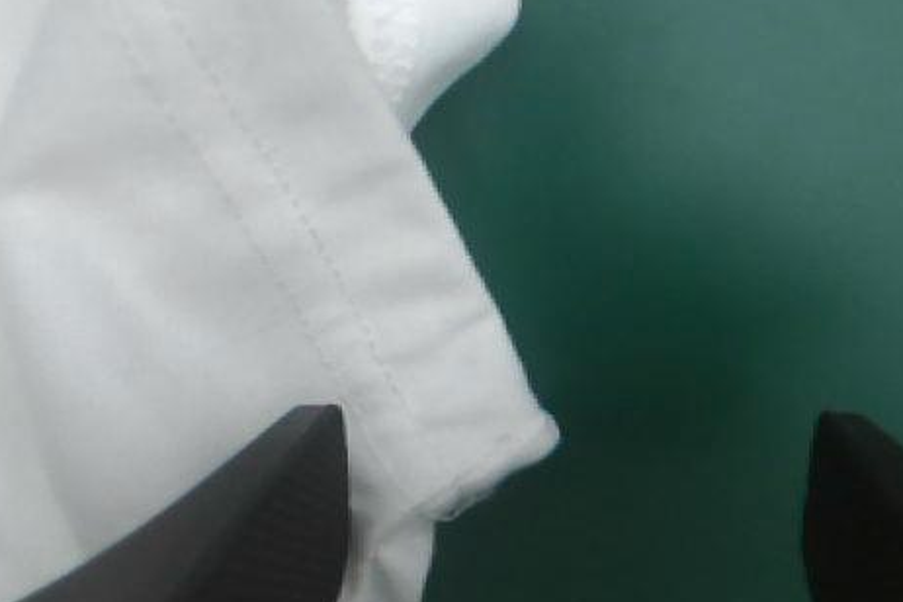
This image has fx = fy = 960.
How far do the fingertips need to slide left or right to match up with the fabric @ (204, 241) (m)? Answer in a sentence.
The arm's lateral step to align the jaws with the fabric @ (204, 241) is 0.045 meters to the left.

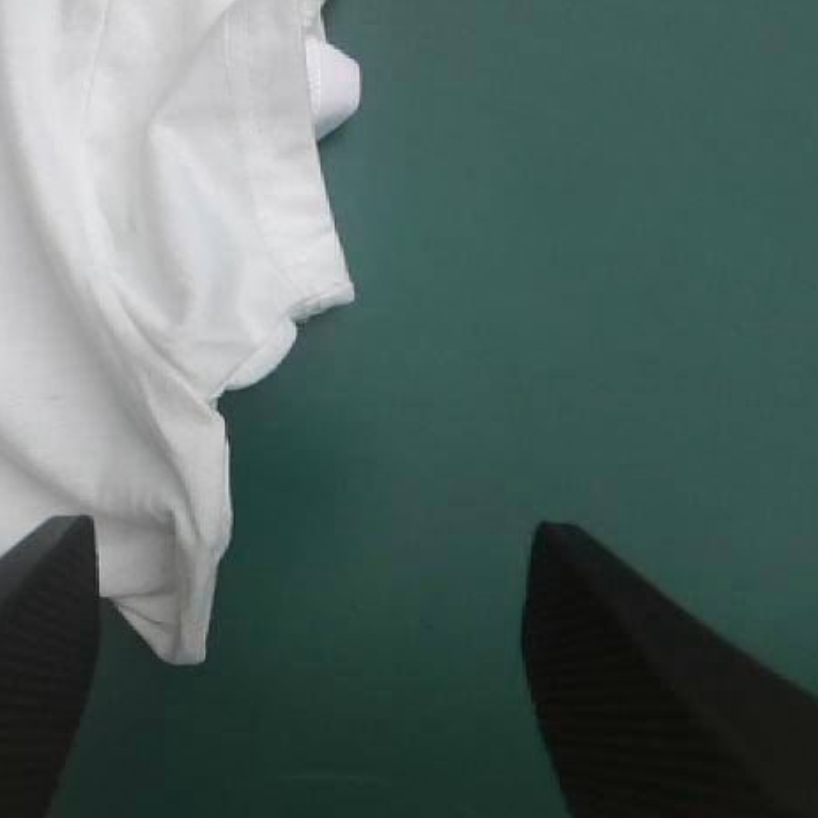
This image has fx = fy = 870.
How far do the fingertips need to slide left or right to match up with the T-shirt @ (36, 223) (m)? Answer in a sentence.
The arm's lateral step to align the jaws with the T-shirt @ (36, 223) is 0.081 meters to the left.

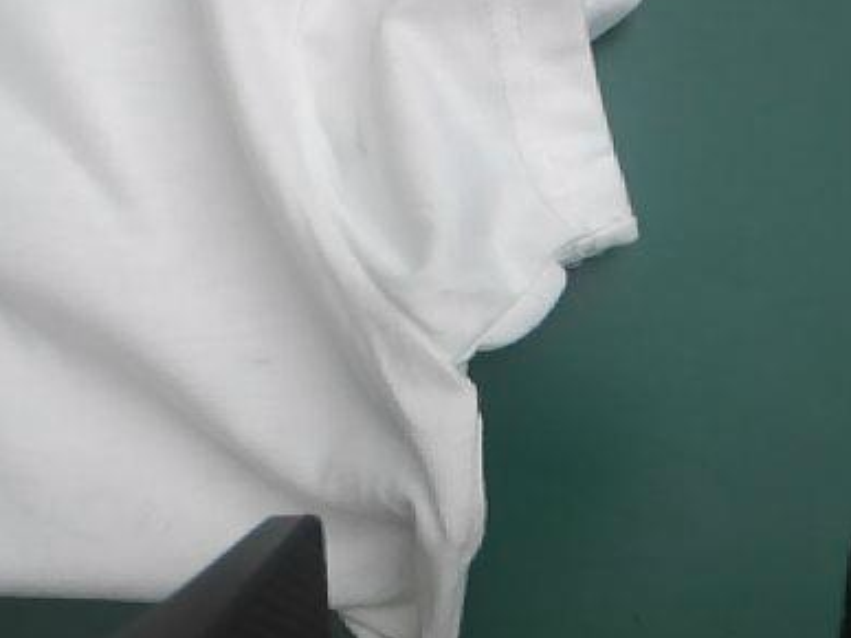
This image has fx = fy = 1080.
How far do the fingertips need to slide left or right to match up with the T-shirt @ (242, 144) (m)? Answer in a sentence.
The arm's lateral step to align the jaws with the T-shirt @ (242, 144) is 0.080 meters to the left.

